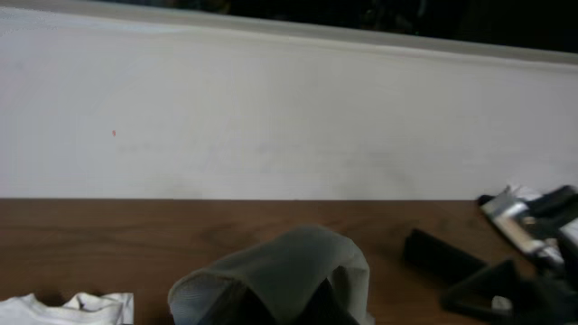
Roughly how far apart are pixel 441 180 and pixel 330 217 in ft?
0.971

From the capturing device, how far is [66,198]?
61.1 centimetres

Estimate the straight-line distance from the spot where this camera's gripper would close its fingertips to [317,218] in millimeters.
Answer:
575

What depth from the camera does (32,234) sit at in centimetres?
53.4

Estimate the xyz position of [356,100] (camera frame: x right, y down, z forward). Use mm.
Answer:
(123, -119, 558)

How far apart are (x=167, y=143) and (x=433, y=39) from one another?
0.549m

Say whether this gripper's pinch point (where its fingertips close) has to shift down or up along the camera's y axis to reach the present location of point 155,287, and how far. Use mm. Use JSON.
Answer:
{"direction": "down", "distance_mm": 175}

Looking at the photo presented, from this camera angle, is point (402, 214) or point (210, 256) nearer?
point (210, 256)

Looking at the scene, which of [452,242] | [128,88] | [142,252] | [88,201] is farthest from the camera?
[452,242]

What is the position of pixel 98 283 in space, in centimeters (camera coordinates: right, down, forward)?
(-31.8, 19.8, 48.0)

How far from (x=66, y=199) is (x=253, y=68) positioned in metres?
0.484

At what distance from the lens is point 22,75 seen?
458mm

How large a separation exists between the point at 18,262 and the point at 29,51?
0.346m

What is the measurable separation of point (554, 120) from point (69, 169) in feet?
3.394

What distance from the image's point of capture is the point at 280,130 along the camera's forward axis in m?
0.576

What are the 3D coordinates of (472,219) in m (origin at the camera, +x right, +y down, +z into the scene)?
(0.453, 0.142, 0.726)

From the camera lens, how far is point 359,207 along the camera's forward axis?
27.89 inches

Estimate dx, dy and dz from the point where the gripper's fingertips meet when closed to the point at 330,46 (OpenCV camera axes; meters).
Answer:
(0.067, -0.229, 0.395)

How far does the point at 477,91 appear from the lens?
0.579 m

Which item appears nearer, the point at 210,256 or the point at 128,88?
the point at 128,88

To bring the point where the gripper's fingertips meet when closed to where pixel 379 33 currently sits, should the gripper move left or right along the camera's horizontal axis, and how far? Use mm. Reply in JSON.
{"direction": "right", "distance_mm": 163}

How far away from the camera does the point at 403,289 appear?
21.50 inches

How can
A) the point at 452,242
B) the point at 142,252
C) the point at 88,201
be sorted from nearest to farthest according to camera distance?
1. the point at 142,252
2. the point at 88,201
3. the point at 452,242

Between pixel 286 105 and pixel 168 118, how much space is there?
0.713ft

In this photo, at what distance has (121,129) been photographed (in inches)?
21.01

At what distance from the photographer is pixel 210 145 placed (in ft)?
1.898
